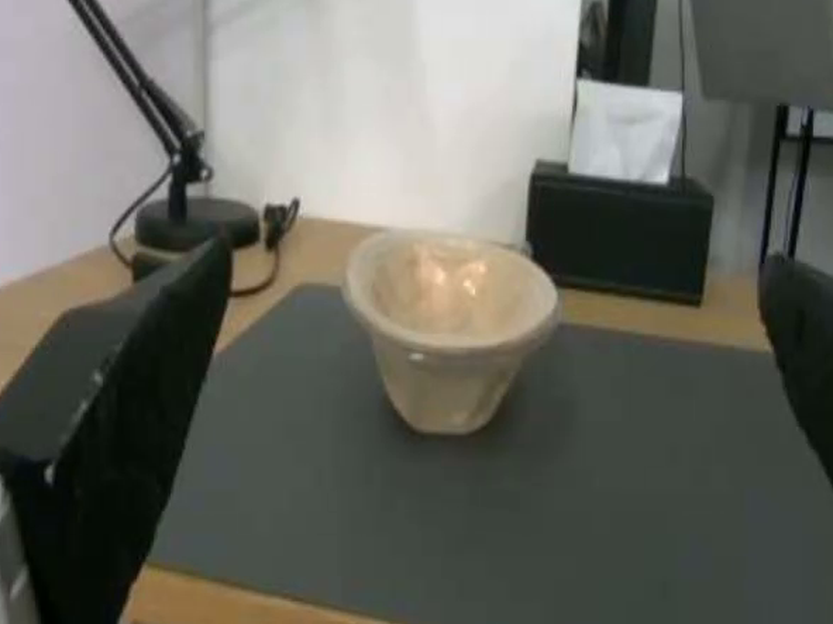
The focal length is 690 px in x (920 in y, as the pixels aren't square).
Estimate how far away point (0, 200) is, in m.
1.047
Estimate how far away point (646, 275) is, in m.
0.752
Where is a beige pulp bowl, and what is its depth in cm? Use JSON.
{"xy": [453, 307], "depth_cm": 56.2}
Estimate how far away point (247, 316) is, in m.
0.636
